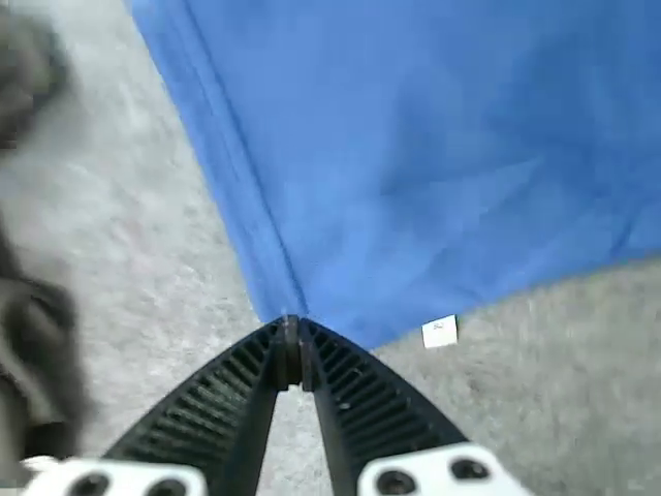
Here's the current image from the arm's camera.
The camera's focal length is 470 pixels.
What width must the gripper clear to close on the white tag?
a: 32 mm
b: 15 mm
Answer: b
